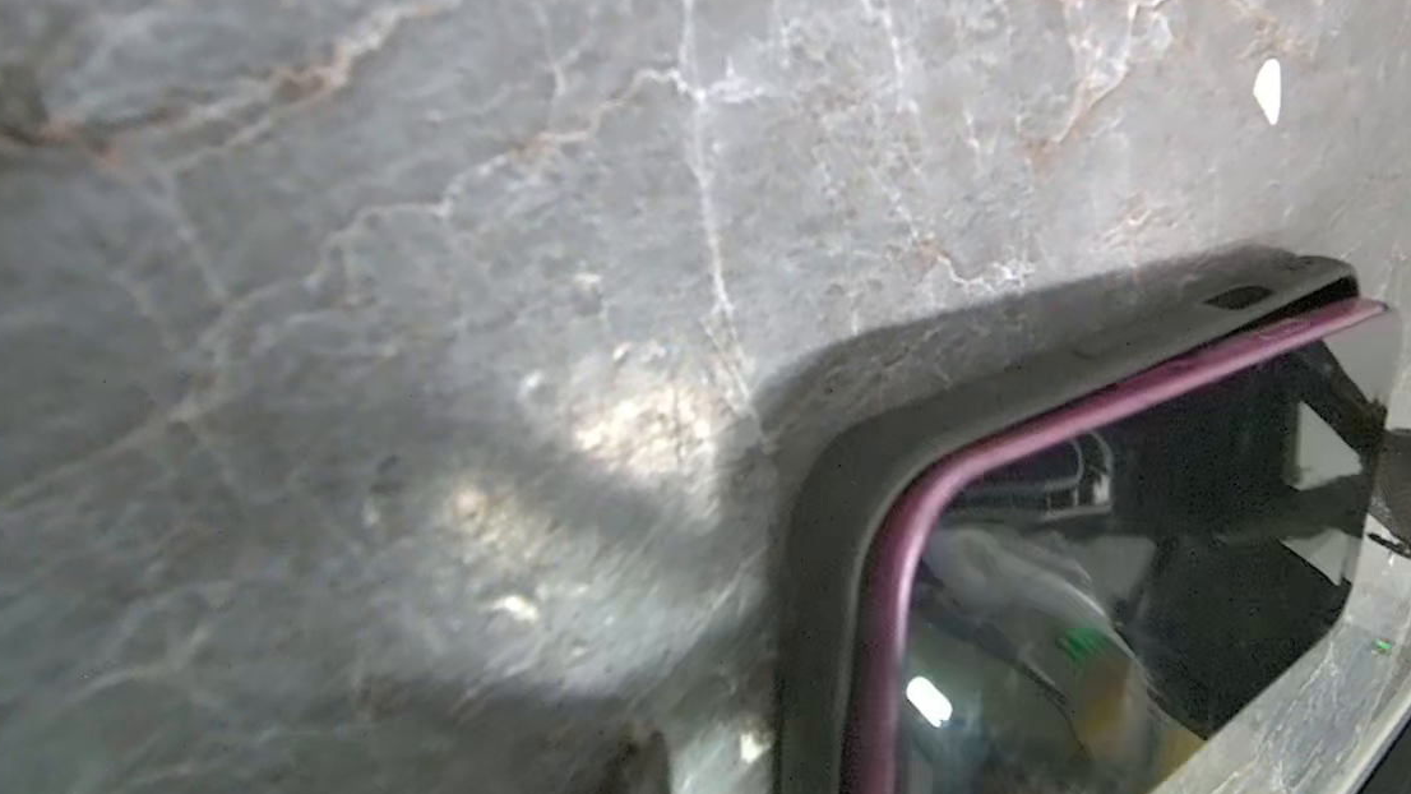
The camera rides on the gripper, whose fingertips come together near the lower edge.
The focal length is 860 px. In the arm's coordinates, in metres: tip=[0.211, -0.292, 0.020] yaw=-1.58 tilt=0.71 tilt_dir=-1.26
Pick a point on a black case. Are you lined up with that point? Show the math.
Black case: at (828, 598)
Spot straight below the gripper: (735, 720)
Offset right in the image ~ 0.007 m
Offset up in the image ~ 0.018 m
Image right, in the arm's axes = (cos(yaw), sin(yaw)) = (cos(-1.58), sin(-1.58)) = (-0.009, -1.000)
Image up, in the arm's axes = (-sin(yaw), cos(yaw)) = (1.000, -0.009)
Move = offset right * image right + offset up * image up = 0.007 * (-0.009, -1.000) + 0.018 * (1.000, -0.009) = (0.018, -0.007) m
Target = tip + move = (0.211, -0.292) + (0.018, -0.007) = (0.229, -0.299) m
Length of the move = sqrt(0.018**2 + (-0.007)**2) = 0.019 m
Lined up (within 0.02 m)? 0.019 < 0.02, so yes
